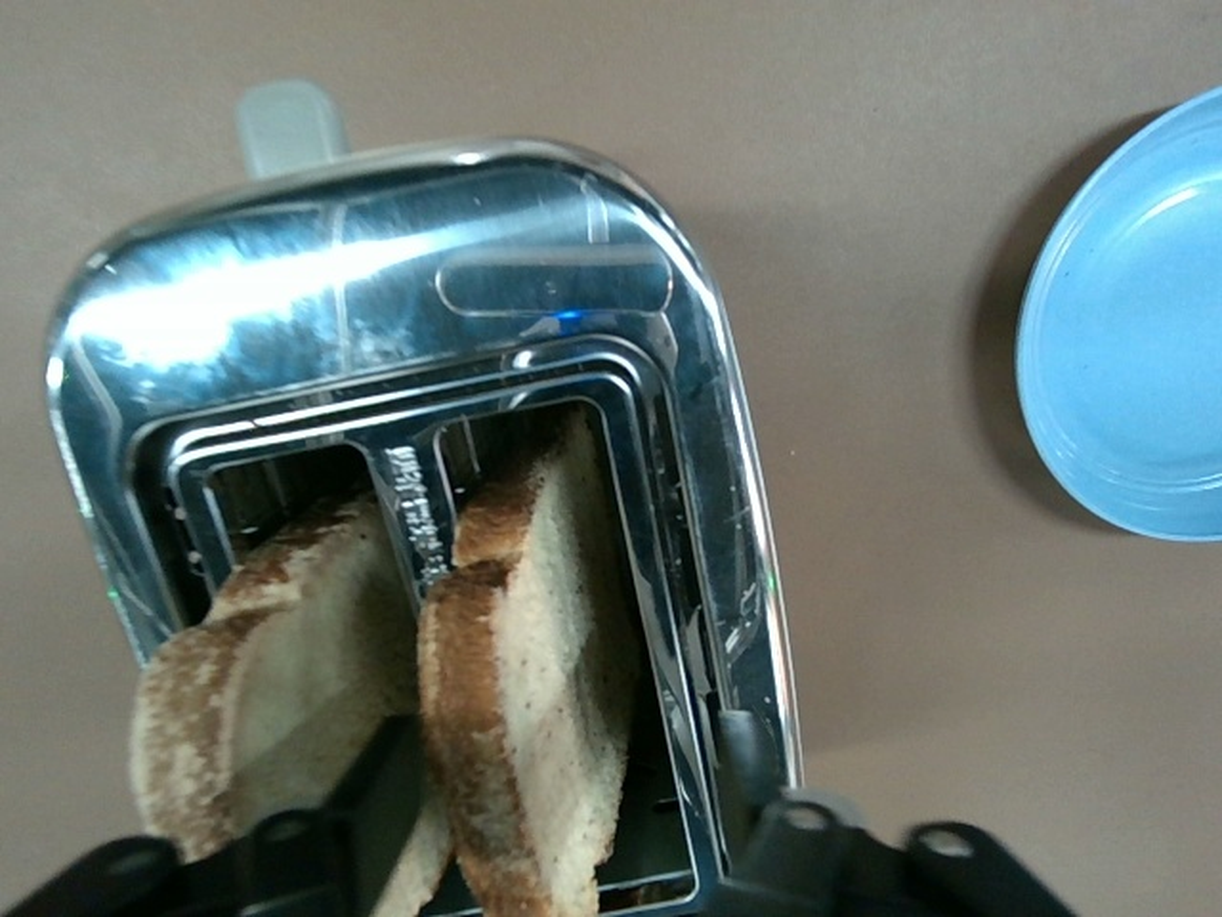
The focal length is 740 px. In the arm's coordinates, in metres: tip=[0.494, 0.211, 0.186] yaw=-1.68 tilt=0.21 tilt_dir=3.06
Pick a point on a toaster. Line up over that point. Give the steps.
Toaster: pixel (367, 319)
Where the gripper would land: (570, 746)
Error right in the picture ≈ -0.038 m
Error up in the picture ≈ 0.092 m
Picture right, in the arm's axes = (cos(yaw), sin(yaw)) = (cos(-1.68), sin(-1.68)) = (-0.109, -0.994)
Picture up, in the arm's axes = (-sin(yaw), cos(yaw)) = (0.994, -0.109)
Move = error right × picture right + error up × picture up = -0.038 × (-0.109, -0.994) + 0.092 × (0.994, -0.109) = (0.096, 0.028) m
Goal = tip + move = (0.494, 0.211) + (0.096, 0.028) = (0.590, 0.239) m
Length of the move = √(0.096² + 0.028²) = 0.100 m
Lined up to begin with (within 0.02 m)? 0.100 ≥ 0.02, so no
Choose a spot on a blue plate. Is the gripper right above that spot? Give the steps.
Blue plate: pixel (1121, 306)
Where the gripper would land: (570, 746)
Error right in the picture ≈ 0.237 m
Error up in the picture ≈ 0.075 m
Picture right, in the arm's axes = (cos(yaw), sin(yaw)) = (cos(-1.68), sin(-1.68)) = (-0.109, -0.994)
Picture up, in the arm's axes = (-sin(yaw), cos(yaw)) = (0.994, -0.109)
Move = error right × picture right + error up × picture up = 0.237 × (-0.109, -0.994) + 0.075 × (0.994, -0.109) = (0.049, -0.244) m
Goal = tip + move = (0.494, 0.211) + (0.049, -0.244) = (0.543, -0.033) m
Length of the move = √(0.049² + (-0.244)²) = 0.249 m
Lined up (within 0.02 m)? 0.249 ≥ 0.02, so no
